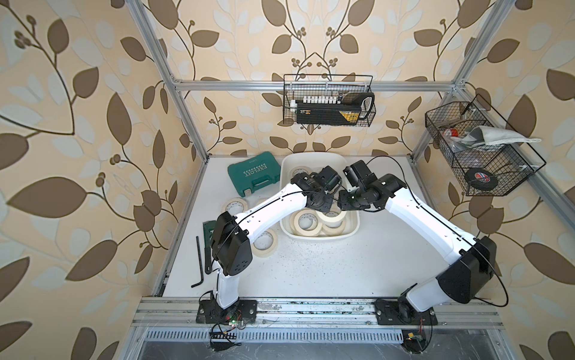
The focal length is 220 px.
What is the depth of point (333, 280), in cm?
84.0
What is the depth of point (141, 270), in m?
0.782
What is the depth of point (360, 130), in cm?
114.1
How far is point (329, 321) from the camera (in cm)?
74.4
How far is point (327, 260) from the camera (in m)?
0.877
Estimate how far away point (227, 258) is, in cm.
49.0
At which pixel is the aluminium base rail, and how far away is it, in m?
(279, 319), 0.743 m
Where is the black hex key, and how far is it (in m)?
(202, 277), 0.822 m
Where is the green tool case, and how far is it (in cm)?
(248, 175), 108.5 cm
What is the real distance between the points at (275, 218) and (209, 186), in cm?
72.3
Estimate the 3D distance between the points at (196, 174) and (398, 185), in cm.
104.7
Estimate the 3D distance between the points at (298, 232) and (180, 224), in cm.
56.6
